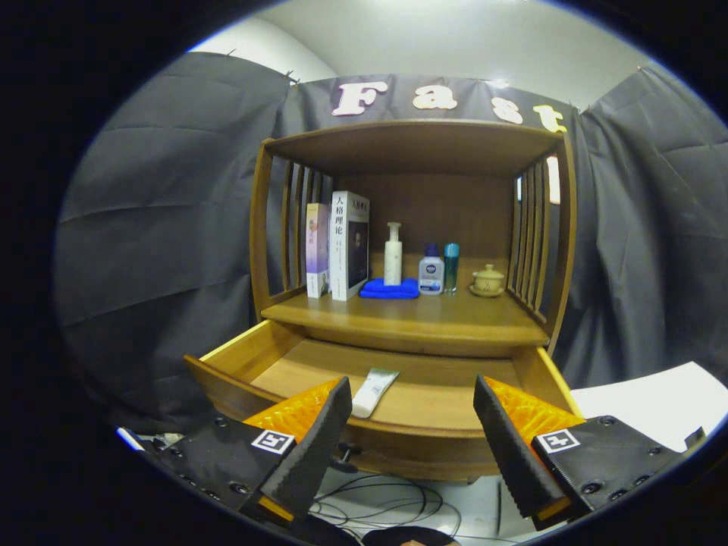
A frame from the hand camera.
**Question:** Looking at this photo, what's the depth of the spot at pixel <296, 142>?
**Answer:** About 0.437 m.

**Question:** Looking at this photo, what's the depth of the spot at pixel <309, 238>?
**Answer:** About 0.548 m.

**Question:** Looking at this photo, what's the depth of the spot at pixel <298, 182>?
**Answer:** About 0.560 m.

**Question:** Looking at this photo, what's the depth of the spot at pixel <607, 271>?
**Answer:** About 0.639 m.

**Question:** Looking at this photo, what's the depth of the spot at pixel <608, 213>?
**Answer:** About 0.668 m.

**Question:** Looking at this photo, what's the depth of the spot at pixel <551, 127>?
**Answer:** About 0.891 m.

